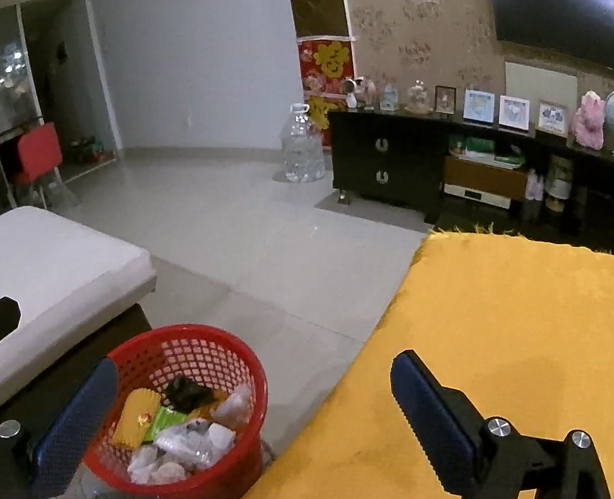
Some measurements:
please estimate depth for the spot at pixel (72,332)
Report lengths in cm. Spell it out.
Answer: Forty-two centimetres
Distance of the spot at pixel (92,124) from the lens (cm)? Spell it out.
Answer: Three hundred thirty-five centimetres
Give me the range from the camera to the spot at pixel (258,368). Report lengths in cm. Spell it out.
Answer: Thirty-two centimetres
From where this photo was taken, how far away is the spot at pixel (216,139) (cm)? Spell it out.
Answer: Two hundred fifty centimetres
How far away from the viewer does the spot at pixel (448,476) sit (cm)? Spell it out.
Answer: Seven centimetres
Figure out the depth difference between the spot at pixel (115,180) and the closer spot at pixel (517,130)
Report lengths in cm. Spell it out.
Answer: One hundred forty-one centimetres
